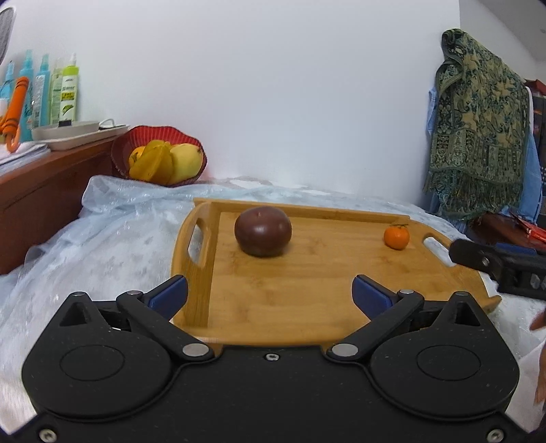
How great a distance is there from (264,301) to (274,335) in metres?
0.060

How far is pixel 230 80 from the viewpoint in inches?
23.88

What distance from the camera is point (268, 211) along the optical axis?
0.979 feet

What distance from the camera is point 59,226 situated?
31.9 centimetres

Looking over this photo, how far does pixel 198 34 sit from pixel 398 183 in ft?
2.530

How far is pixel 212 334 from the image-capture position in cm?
15.7

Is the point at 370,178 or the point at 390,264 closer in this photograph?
the point at 390,264

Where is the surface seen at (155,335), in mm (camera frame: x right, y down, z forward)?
(-35, 36, 64)

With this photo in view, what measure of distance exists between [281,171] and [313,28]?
0.434 metres

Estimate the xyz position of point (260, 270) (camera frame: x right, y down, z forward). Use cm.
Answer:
(-1.2, 5.9, 26.5)

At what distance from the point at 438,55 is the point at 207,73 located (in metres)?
0.769

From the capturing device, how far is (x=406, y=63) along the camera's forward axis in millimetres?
621

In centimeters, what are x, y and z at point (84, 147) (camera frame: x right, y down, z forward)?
(-35.5, -12.8, 37.5)

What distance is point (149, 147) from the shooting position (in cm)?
43.1

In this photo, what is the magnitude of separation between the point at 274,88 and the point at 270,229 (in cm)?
50.1

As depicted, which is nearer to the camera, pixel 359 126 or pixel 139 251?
pixel 139 251

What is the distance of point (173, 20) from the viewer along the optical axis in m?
0.508

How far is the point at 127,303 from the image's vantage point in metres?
0.081

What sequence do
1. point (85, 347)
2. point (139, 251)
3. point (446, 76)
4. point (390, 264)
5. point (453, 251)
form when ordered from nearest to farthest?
point (85, 347) < point (453, 251) < point (139, 251) < point (390, 264) < point (446, 76)

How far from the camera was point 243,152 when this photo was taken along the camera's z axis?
690 mm

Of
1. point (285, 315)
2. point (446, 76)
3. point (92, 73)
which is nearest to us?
point (285, 315)

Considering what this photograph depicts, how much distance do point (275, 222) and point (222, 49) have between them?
55.0 cm

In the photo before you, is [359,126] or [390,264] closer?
[390,264]
